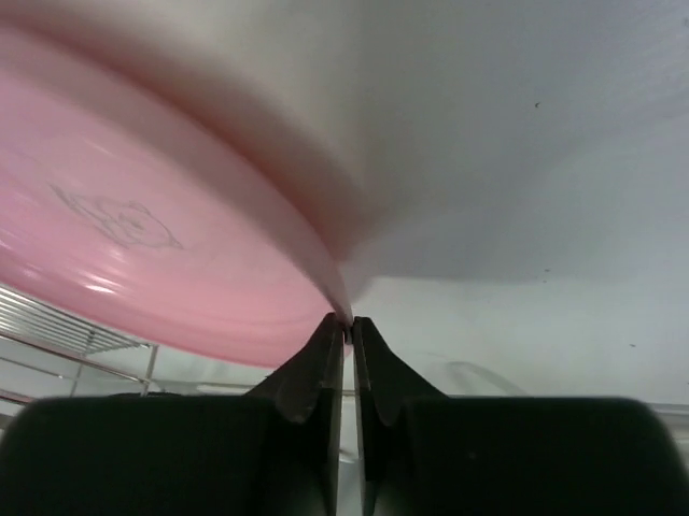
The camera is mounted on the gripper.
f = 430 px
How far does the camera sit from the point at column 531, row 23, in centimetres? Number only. 6.7
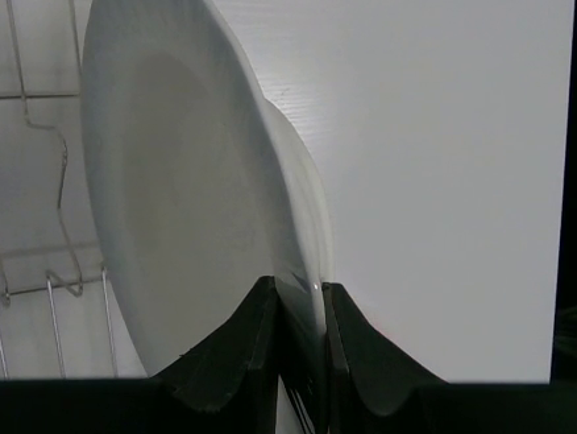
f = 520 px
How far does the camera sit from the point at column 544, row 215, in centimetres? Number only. 49.3
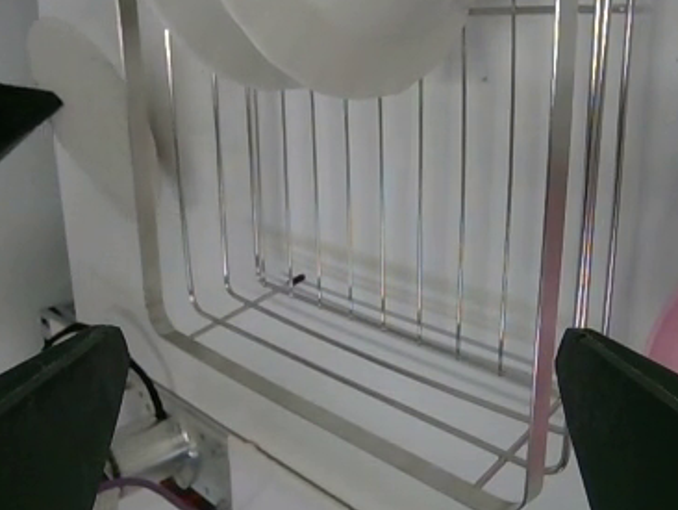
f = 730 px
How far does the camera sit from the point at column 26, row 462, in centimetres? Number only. 10.5
